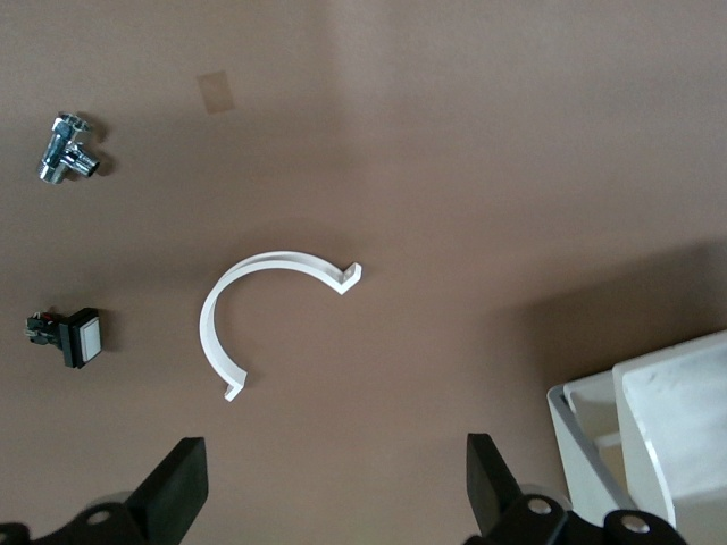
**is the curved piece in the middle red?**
no, it's white

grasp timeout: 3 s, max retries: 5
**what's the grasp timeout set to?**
3 s

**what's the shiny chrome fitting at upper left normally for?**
It's a plumbing fitting, used to connect pipes or control water flow.

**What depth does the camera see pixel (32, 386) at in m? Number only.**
0.462

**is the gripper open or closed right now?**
open

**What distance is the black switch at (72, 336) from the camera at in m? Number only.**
0.408

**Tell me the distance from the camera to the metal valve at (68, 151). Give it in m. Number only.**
0.355

